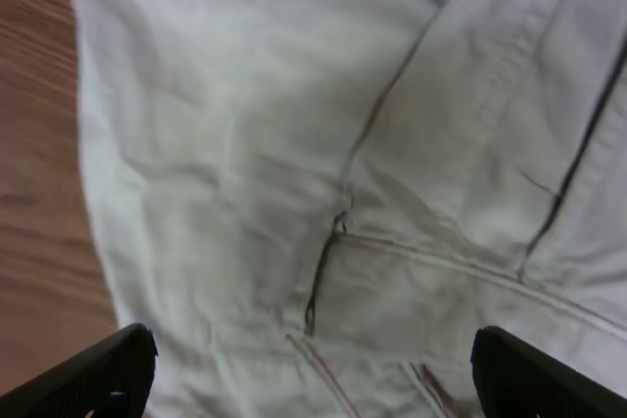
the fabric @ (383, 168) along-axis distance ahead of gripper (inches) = 3.6
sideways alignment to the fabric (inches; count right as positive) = +1.2
